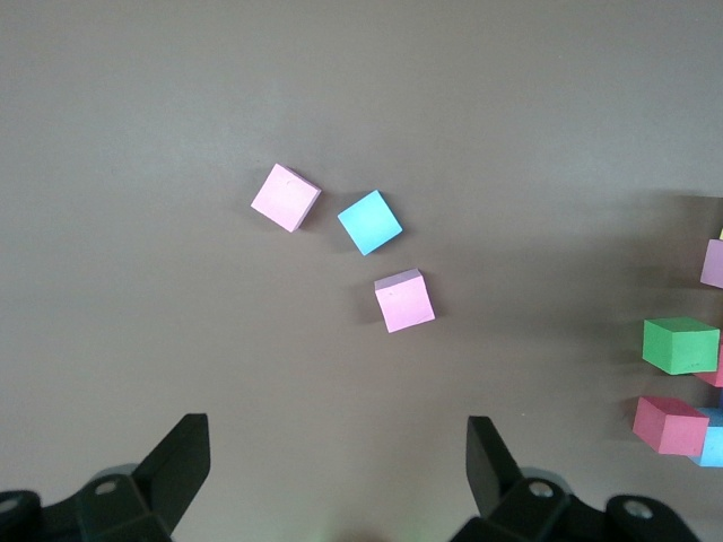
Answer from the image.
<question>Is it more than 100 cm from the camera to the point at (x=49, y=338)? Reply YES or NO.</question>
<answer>NO</answer>
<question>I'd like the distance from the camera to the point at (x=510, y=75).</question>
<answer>Depth: 56.6 cm.</answer>
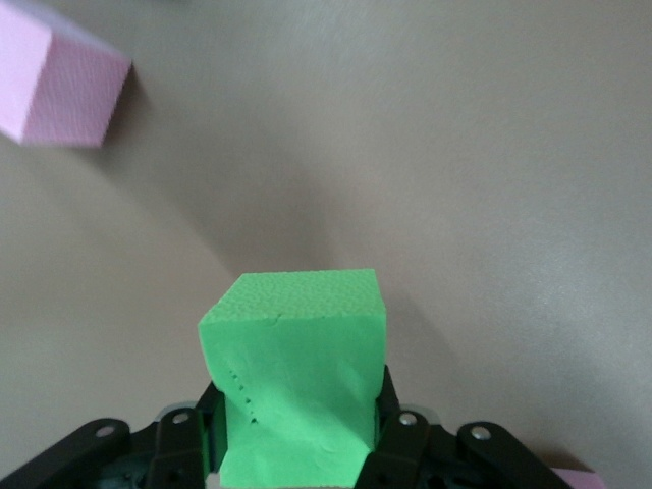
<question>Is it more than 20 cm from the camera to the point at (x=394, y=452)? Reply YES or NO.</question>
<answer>NO</answer>
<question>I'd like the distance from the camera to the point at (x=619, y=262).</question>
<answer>Depth: 22.3 cm.</answer>
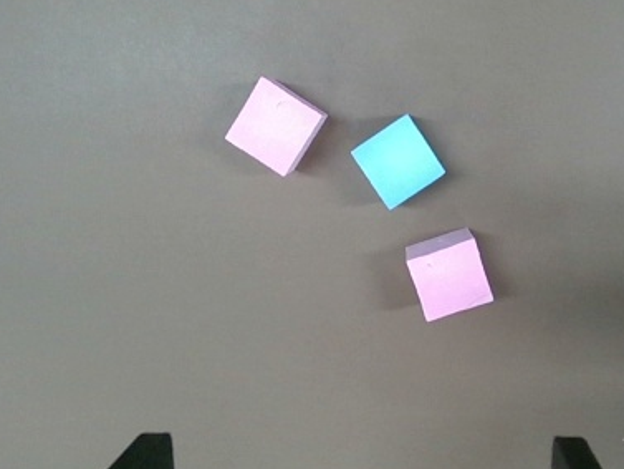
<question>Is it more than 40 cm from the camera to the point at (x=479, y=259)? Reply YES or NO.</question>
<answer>YES</answer>
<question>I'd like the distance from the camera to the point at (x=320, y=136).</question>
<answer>Depth: 60.9 cm.</answer>
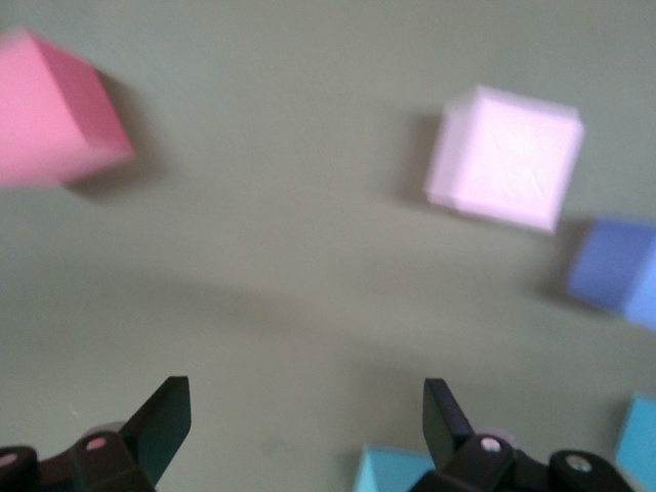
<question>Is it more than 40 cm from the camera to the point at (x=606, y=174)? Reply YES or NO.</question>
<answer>NO</answer>
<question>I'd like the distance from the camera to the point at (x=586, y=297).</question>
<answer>Depth: 27.9 cm.</answer>
